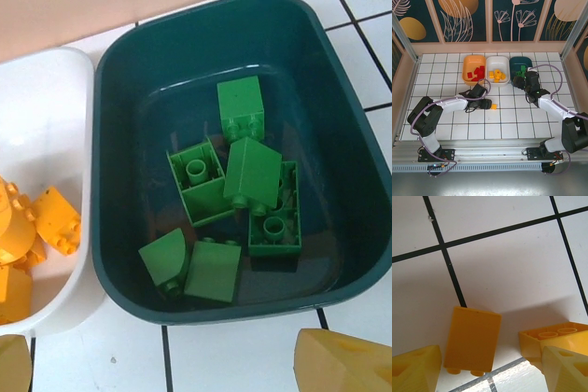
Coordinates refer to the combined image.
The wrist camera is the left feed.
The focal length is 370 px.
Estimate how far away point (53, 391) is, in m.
0.249
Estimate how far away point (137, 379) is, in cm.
23.8
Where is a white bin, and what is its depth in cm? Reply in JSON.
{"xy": [22, 110], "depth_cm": 36.7}
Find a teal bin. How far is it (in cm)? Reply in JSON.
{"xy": [133, 110], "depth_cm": 33.2}
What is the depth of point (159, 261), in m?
0.235
